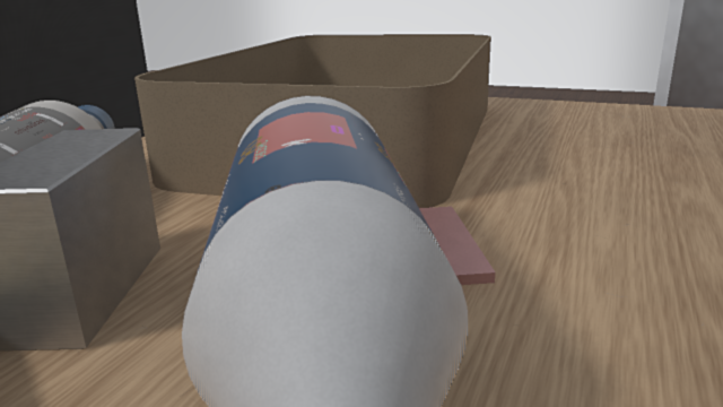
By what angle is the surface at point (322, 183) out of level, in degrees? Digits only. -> 4
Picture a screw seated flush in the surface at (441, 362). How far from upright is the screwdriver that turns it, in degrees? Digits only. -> 78
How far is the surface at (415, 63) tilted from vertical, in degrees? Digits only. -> 0
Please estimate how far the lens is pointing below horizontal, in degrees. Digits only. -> 21
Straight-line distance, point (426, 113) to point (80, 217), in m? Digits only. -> 0.163
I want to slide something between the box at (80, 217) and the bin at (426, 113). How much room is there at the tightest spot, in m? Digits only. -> 0.070
